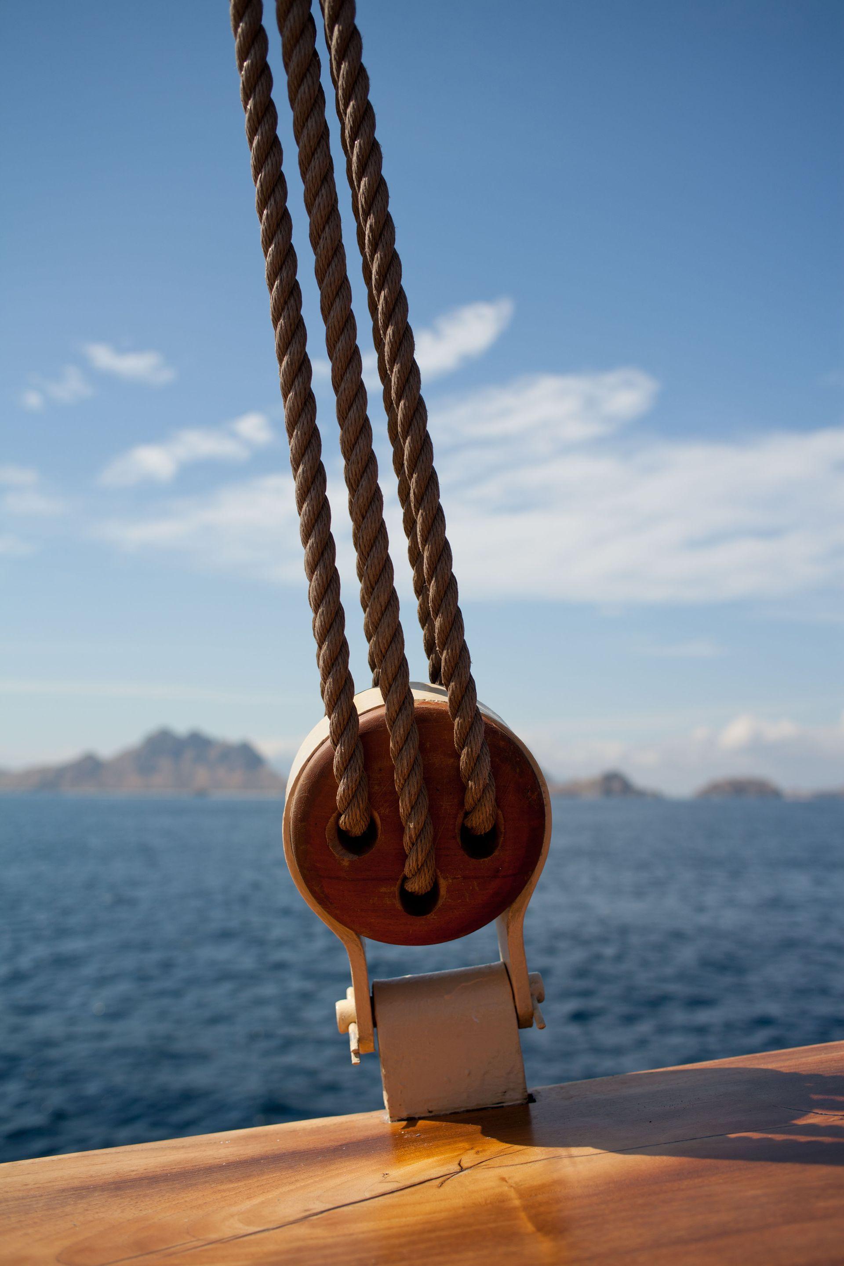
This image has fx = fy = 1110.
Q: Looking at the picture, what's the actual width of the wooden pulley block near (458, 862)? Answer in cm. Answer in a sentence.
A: That'd be about 13.7 cm.
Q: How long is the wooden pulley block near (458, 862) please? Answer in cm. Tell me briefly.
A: around 23.0 cm
